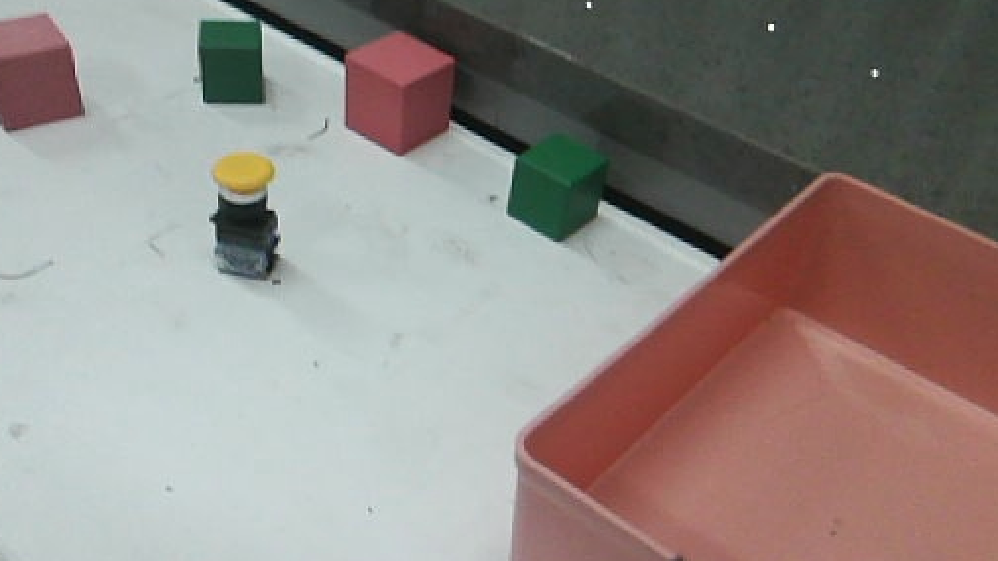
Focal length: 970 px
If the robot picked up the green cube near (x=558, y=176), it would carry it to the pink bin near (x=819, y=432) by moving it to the right in the frame.
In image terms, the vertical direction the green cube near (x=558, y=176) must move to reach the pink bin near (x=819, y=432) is down.
